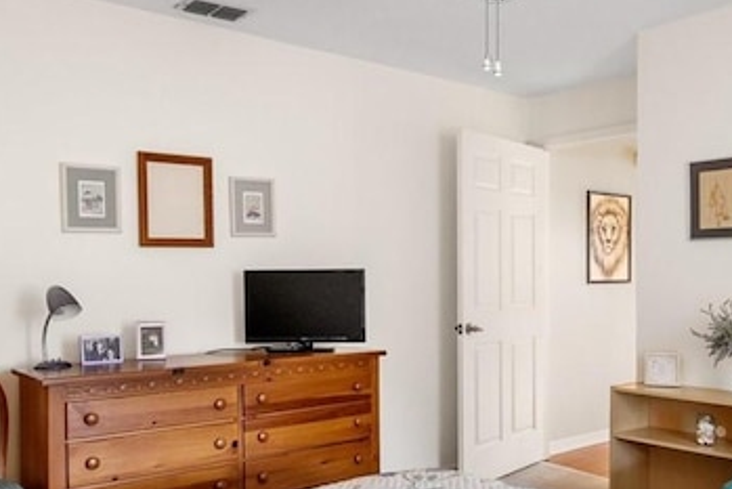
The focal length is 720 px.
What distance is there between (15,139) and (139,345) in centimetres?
98

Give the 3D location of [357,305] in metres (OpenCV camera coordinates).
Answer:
(-0.03, 0.31, 3.58)

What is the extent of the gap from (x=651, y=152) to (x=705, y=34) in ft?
1.94

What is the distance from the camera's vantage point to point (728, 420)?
3122 mm

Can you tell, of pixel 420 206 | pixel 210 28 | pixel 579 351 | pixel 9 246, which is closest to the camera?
pixel 9 246

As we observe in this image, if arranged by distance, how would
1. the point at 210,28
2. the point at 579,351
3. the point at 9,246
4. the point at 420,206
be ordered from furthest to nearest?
the point at 579,351, the point at 420,206, the point at 210,28, the point at 9,246

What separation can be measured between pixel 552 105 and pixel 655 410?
221cm

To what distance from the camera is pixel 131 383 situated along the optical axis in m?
2.84

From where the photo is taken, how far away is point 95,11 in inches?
129

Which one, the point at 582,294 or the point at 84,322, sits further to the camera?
the point at 582,294

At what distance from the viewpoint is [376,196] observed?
4152 mm

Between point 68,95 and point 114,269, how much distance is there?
77 centimetres

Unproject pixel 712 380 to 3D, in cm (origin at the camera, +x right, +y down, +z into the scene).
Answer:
(162, 64, 320)

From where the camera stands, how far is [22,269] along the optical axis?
3064mm

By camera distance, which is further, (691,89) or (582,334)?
(582,334)

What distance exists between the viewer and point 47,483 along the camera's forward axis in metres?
2.68

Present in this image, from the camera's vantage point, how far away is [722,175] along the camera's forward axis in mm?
3206

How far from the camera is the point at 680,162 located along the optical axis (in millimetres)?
3384

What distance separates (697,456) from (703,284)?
80cm

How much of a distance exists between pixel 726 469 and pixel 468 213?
1.91 m

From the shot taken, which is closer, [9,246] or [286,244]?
[9,246]

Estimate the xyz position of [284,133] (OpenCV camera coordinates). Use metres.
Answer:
(-0.42, -0.58, 3.83)

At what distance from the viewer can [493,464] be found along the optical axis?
4240 millimetres
